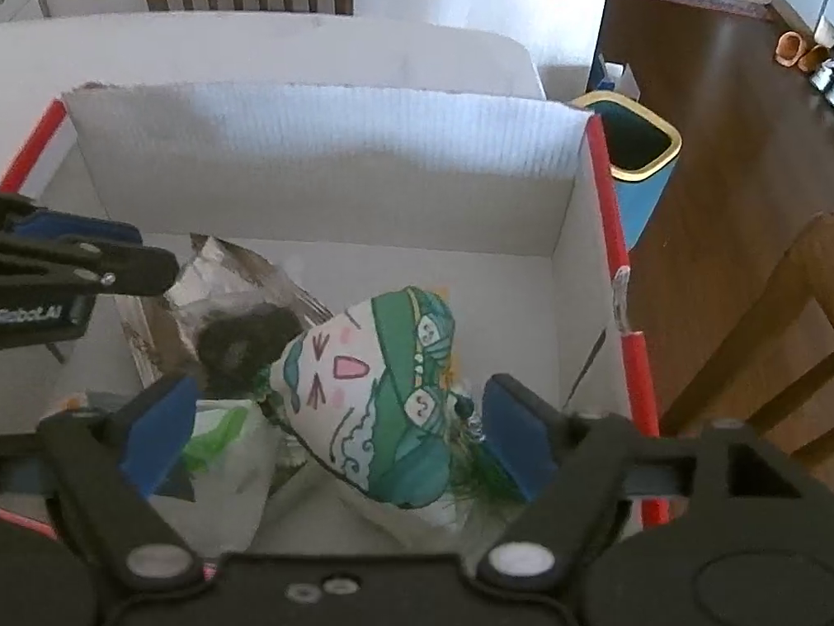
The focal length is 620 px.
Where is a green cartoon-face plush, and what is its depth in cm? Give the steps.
Position in the image: (357, 386)
Edges: (357, 488), (362, 304)
Size in pixels = √((362 − 357)² + (488 − 304)²) = 184 px
Physical size ≈ 6.6 cm
Distance from the camera = focal length × physical size / size in pixels = 620 × 6.6 / 184 = 22.2 cm
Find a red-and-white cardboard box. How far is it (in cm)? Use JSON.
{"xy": [362, 189], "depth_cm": 33.6}
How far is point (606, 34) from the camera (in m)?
1.920
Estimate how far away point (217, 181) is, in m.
0.343
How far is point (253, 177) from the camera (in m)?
0.339
